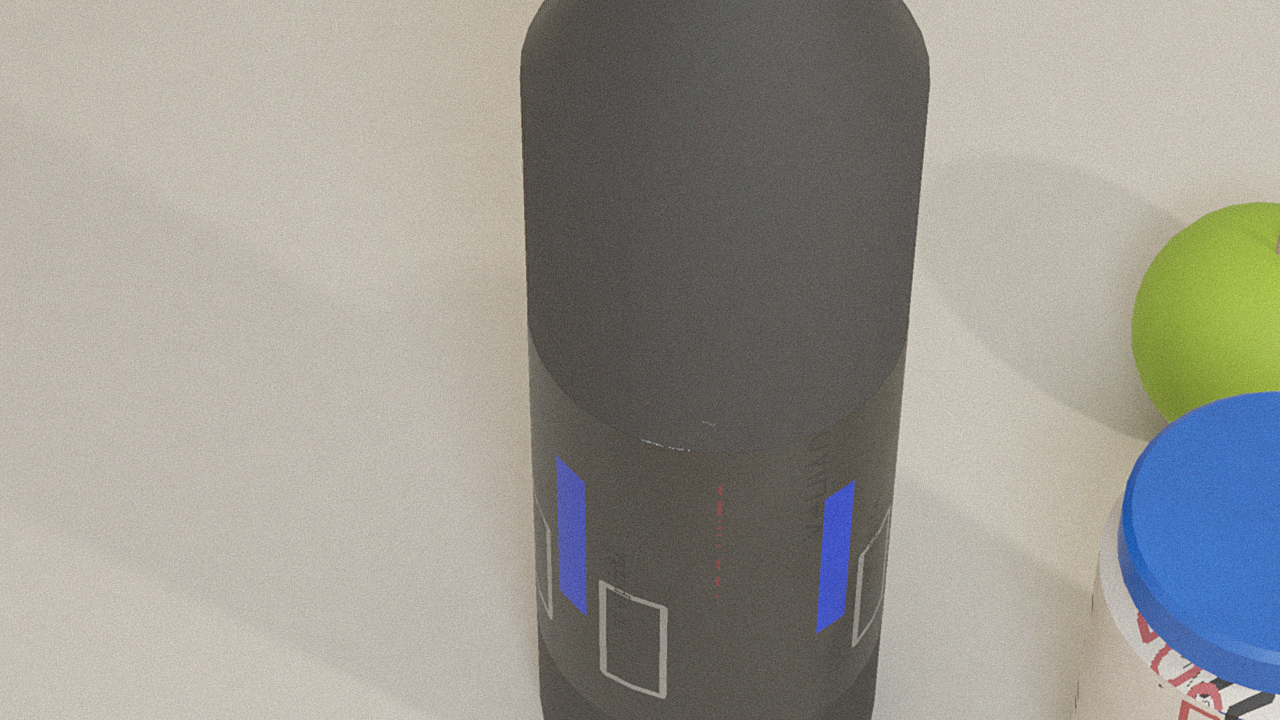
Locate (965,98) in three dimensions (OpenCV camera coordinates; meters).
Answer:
(0.097, -0.078, 1.106)

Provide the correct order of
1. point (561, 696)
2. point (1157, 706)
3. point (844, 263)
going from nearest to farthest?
point (844, 263) < point (1157, 706) < point (561, 696)

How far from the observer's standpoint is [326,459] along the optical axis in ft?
3.34

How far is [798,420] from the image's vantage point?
0.82 meters

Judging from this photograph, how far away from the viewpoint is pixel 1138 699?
84.4 cm

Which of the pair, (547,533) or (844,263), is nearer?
(844,263)

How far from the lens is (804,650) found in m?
0.89

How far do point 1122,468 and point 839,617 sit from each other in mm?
155

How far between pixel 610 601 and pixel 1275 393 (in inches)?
6.44

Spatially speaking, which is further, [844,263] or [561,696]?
[561,696]

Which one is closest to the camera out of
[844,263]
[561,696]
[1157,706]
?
[844,263]

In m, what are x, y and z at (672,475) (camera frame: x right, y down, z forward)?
(0.007, 0.026, 0.831)

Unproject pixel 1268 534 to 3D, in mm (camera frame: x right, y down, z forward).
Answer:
(141, 39, 831)

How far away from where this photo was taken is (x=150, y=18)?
1.13 m

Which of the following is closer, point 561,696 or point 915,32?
point 915,32

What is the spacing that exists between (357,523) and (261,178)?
0.13 m

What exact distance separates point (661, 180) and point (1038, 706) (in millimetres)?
261

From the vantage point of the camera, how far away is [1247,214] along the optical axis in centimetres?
99.3

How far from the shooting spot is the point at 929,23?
1126mm

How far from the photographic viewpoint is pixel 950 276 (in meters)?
1.06

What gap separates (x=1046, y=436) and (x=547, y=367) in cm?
23.1

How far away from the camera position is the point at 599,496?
85.0 cm

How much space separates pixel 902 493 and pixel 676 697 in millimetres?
137
